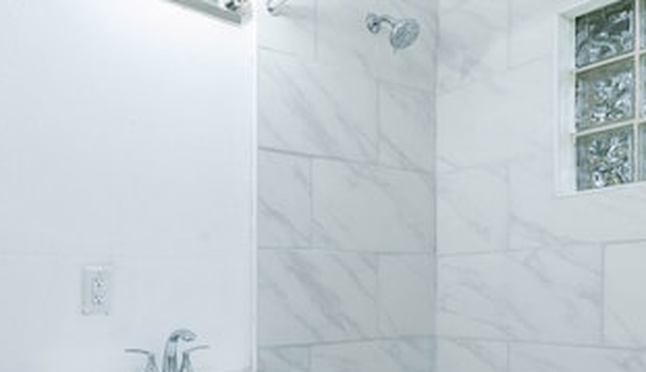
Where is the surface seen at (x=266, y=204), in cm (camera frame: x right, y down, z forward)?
(-18, 6, 189)

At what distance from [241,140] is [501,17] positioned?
102 cm

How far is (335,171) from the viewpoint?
6.81 ft

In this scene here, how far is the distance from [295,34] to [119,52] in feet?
2.01

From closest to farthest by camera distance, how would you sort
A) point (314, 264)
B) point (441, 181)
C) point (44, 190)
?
point (44, 190) → point (314, 264) → point (441, 181)

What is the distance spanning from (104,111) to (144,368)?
2.27ft

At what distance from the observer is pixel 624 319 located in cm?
185

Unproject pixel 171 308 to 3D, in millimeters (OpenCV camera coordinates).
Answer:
(-421, 339, 1653)

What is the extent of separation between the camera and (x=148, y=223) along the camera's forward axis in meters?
1.64

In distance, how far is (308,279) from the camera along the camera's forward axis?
6.42ft

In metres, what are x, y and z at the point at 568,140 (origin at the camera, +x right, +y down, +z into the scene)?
(0.77, -0.14, 2.13)

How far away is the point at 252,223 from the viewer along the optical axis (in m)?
1.87

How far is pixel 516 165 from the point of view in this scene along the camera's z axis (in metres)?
2.17

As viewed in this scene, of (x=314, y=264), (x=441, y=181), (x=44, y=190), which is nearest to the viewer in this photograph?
(x=44, y=190)

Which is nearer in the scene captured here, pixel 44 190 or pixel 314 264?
pixel 44 190

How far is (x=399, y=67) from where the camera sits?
2328 millimetres

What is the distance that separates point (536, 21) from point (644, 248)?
2.64 feet

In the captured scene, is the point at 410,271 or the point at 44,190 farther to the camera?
the point at 410,271

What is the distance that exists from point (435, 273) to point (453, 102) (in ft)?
2.05

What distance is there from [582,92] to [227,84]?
1147mm

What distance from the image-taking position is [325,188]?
204 cm

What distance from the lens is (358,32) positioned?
2208mm

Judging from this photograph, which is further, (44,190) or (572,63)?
(572,63)
